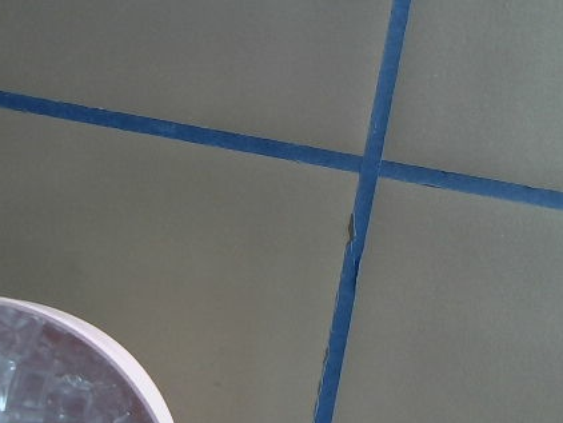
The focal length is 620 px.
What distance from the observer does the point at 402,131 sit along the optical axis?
35.6 centimetres

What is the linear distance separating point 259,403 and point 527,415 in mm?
149

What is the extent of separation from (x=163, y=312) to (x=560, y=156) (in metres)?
0.244

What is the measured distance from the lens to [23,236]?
1.196 feet

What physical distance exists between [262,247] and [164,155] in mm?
79

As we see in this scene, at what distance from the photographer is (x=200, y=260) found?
0.360 metres

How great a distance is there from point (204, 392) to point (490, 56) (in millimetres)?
253

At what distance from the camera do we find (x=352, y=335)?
0.357 metres

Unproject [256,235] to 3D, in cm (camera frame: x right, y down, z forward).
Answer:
(-1.4, 1.4, 35.9)

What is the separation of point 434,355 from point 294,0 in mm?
220

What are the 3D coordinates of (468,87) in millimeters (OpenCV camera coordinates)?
(107, -71, 355)

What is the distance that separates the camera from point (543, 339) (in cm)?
35.3

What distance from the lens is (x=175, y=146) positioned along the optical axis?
1.185 feet

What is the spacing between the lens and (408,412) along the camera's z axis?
35.6cm

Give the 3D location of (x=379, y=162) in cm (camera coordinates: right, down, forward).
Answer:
(5.6, -2.9, 35.7)

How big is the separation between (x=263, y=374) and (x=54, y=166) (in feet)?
0.571

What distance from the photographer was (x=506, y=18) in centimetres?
35.4

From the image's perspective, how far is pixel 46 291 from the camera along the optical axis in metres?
0.363
